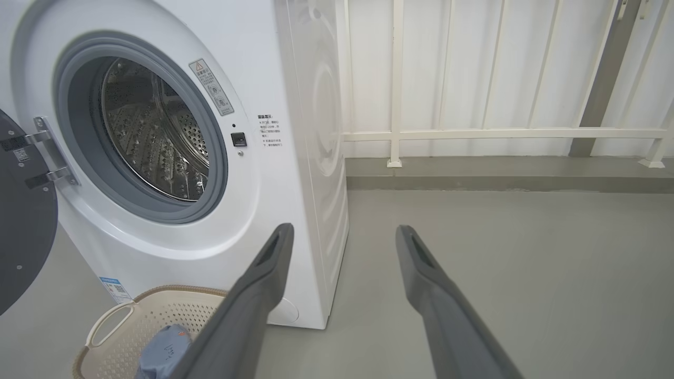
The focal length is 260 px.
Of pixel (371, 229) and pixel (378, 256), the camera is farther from pixel (371, 229).
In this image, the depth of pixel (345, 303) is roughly 63.3 centimeters.
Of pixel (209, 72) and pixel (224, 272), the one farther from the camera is pixel (224, 272).
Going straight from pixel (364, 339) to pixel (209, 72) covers 56.2 centimeters.
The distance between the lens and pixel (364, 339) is 54.7 centimeters.
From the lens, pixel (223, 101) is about 36.8 centimeters away.
